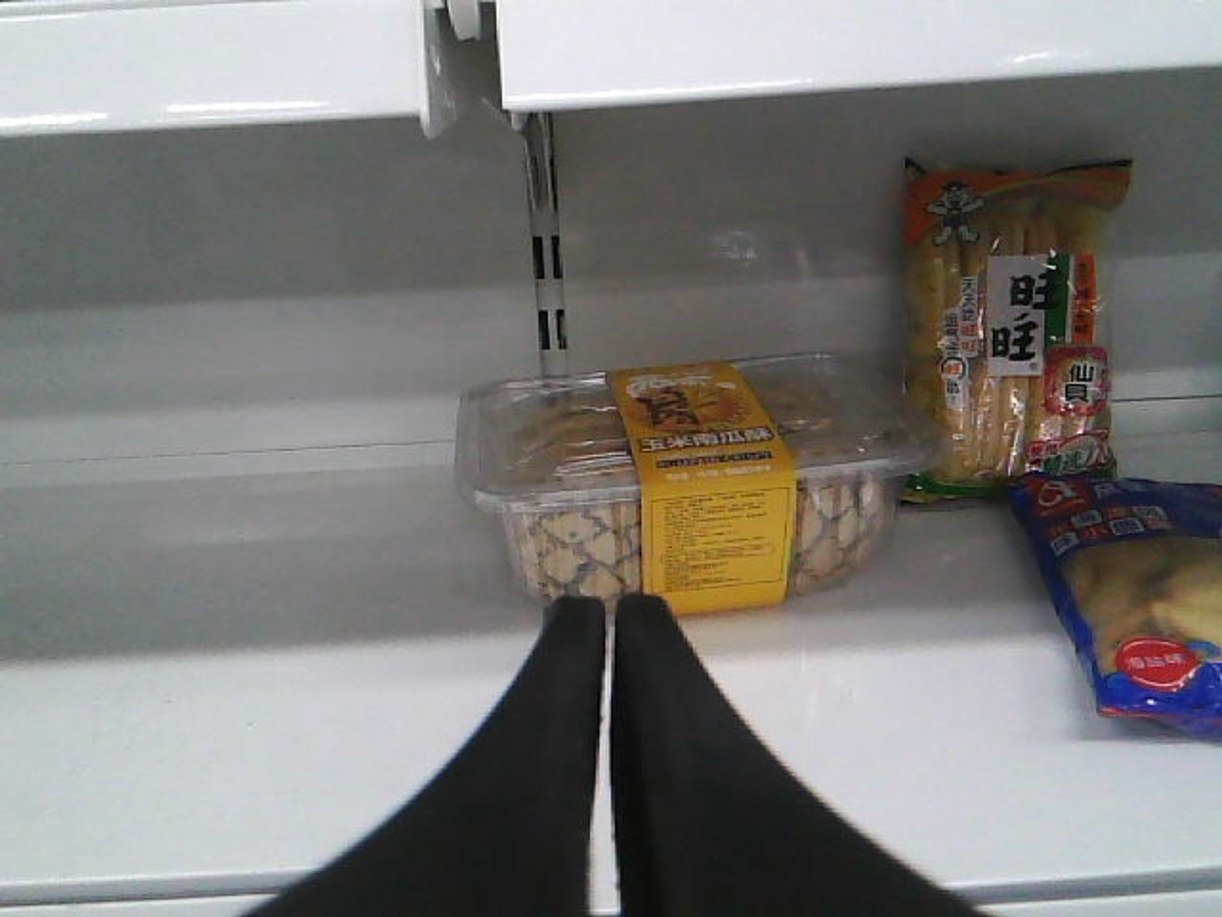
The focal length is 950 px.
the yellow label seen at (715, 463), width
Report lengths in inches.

Roughly 3.0 in

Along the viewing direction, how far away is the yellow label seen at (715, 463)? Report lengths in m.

Roughly 0.475 m

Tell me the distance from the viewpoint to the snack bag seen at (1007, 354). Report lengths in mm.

Roughly 608 mm

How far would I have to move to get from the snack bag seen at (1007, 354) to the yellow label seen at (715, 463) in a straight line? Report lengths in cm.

Roughly 24.8 cm

